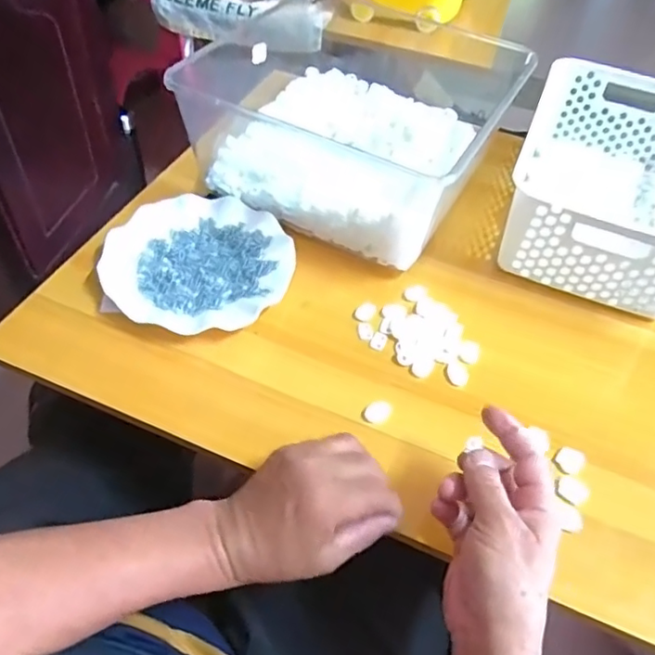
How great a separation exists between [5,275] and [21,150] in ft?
0.679

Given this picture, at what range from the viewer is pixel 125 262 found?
56.2 cm

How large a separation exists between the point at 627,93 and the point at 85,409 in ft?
2.354

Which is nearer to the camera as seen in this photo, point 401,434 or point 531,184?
point 401,434

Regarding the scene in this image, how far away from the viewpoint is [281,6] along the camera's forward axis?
38.34 inches

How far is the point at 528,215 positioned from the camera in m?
0.544

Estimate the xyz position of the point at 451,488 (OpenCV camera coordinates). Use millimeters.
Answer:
(83, 108, 384)

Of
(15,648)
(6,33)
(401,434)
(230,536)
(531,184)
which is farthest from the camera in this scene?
(6,33)

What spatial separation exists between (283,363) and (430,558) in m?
0.205

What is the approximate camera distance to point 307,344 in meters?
0.536

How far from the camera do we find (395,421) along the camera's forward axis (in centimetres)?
48.5

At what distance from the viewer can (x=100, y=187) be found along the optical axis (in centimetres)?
116.9

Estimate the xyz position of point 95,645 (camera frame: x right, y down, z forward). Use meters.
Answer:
(-0.146, 0.200, 0.360)

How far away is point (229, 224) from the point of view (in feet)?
2.000

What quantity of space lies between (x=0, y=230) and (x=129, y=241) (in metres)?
0.486

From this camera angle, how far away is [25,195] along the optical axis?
0.967m

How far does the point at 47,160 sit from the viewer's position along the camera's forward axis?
3.310 ft

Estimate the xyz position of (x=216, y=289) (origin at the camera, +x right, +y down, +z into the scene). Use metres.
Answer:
(-0.108, -0.037, 0.557)

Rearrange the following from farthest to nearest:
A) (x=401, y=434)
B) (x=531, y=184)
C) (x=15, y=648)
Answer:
1. (x=531, y=184)
2. (x=401, y=434)
3. (x=15, y=648)

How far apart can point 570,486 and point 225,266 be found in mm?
371

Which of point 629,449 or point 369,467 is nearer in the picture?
point 369,467

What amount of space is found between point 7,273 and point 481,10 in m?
0.995
